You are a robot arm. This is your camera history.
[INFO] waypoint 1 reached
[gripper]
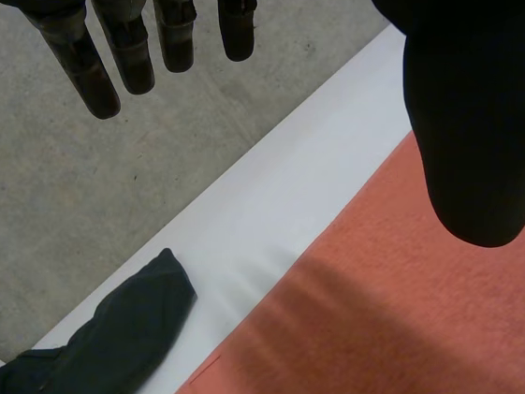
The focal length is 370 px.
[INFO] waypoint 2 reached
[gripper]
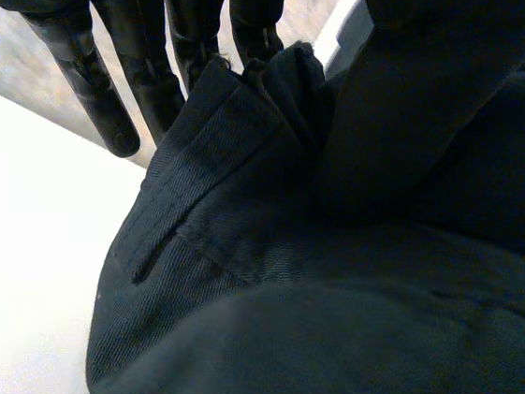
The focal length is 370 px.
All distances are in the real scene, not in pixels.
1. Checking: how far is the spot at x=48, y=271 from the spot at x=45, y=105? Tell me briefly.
Somewhere around 23.2 cm.
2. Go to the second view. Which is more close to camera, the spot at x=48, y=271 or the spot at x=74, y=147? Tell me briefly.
The closer one is the spot at x=48, y=271.
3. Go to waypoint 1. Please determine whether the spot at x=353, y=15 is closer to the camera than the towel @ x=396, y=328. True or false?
False.
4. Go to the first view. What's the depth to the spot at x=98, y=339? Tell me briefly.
About 33.7 cm from the camera.
